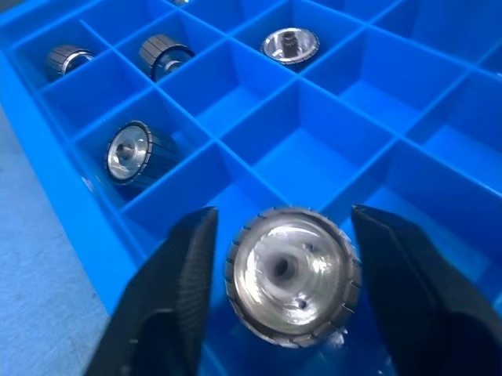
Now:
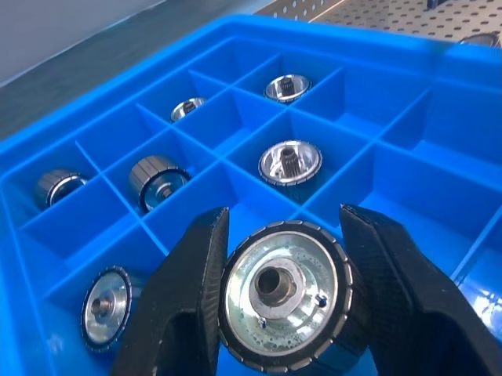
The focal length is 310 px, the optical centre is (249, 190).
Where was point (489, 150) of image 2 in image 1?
[466, 45]
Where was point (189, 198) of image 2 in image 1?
[197, 71]
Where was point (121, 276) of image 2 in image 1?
[140, 127]
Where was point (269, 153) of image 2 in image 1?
[272, 38]
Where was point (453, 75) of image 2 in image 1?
out of view
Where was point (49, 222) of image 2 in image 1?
[66, 88]
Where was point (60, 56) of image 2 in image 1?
out of view
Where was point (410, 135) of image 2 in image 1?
[400, 29]
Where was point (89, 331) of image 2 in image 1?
[112, 170]
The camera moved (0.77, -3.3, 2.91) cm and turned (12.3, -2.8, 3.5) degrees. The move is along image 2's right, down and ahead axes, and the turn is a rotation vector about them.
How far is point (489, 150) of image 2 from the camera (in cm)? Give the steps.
Match in image 1: (466, 45)
Lens distortion: too large to triangulate
Depth ≈ 15.6 cm
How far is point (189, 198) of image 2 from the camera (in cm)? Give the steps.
Match in image 1: (197, 71)
Lens distortion: small
Corrected for the turn = (197, 71) rotated by (-12.3, 2.8, -3.5) degrees = (210, 146)
Parallax in y = 146 − 198 = -52 px
Pixels from centre = 146 − 190 = -44 px
Depth = (focal length × move down − pixels from centre × move ahead) ÷ parallax = (310 × (-3.3) − (-44) × 2.91) ÷ (-52) = (-1023 − (-128.04)) ÷ (-52) = -894.96 ÷ (-52) = 17.2 cm
